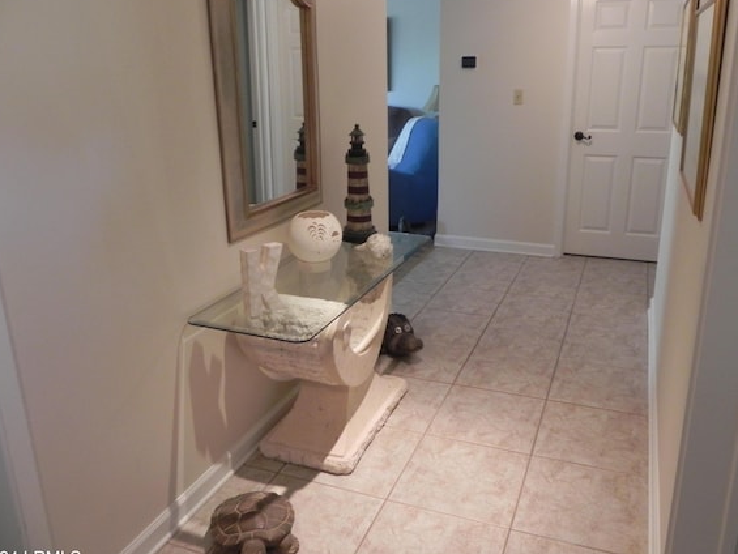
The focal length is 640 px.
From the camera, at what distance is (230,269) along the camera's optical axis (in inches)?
85.8

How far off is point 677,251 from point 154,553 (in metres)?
2.02

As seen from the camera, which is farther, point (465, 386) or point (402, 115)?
point (402, 115)

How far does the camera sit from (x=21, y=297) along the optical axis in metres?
1.43

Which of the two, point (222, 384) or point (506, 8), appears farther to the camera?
point (506, 8)

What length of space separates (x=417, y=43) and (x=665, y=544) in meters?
5.84

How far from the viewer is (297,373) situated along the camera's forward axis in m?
2.21

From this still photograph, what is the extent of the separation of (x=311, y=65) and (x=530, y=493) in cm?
179

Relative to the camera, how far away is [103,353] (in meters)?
1.67

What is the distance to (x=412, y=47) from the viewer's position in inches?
257

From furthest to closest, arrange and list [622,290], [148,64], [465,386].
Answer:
[622,290] → [465,386] → [148,64]

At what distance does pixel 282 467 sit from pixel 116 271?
3.39 feet

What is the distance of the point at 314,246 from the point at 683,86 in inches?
58.0

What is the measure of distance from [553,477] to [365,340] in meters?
0.83

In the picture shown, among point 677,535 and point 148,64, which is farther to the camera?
point 148,64

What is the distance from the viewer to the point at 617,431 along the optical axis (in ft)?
8.22

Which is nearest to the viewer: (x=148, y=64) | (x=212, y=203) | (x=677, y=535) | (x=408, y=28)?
(x=677, y=535)

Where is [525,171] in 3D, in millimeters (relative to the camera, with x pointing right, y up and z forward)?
(1143, 767, 4636)

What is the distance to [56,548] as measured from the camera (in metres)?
1.59

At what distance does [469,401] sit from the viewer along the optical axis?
2747mm

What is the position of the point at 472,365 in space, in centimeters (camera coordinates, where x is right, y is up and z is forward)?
(50, -43, 308)

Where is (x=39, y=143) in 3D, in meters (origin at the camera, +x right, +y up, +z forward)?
(-0.73, 0.30, 1.43)

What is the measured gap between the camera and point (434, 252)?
4896mm
